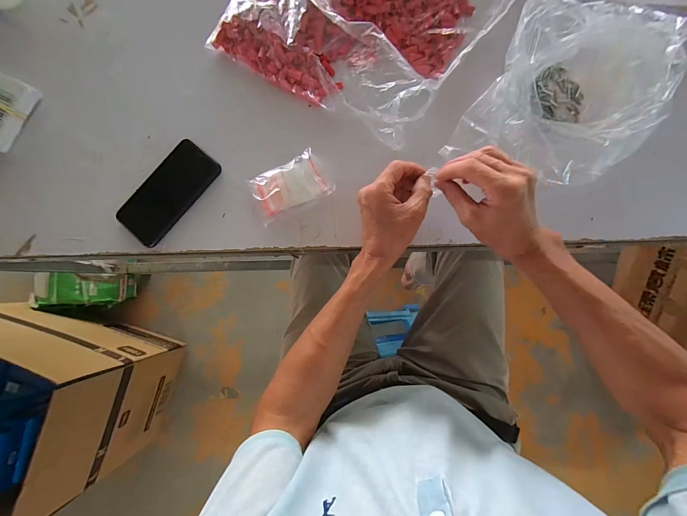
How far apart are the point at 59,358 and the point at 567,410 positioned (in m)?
1.603

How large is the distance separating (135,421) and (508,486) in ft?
3.938

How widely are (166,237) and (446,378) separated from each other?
508mm

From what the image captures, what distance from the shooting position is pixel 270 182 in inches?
16.31

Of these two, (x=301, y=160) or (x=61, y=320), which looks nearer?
(x=301, y=160)

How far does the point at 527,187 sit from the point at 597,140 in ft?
0.539

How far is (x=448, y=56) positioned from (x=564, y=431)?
48.93 inches

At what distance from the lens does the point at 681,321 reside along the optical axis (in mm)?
751

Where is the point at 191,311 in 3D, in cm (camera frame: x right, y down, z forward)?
(-65.5, 23.2, 125.2)

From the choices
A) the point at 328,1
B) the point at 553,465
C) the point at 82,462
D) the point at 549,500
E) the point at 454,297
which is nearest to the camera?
the point at 549,500

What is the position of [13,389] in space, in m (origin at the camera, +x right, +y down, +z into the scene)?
(-1.084, 0.430, 0.954)

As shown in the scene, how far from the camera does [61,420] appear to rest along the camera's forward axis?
2.383ft

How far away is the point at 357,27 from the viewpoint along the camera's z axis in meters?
0.397

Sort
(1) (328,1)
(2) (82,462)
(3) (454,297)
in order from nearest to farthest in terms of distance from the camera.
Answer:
(1) (328,1)
(3) (454,297)
(2) (82,462)

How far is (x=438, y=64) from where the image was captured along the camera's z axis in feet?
1.364

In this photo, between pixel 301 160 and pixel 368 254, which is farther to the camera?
pixel 301 160

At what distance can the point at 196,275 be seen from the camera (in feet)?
4.119

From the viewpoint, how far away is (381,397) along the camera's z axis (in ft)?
1.347

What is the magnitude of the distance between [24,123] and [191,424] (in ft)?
4.064

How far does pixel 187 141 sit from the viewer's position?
17.14 inches

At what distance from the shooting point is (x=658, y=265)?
2.708 ft

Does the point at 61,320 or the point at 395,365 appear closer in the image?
the point at 395,365

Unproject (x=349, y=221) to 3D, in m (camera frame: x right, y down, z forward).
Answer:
(0.009, -0.052, 0.420)
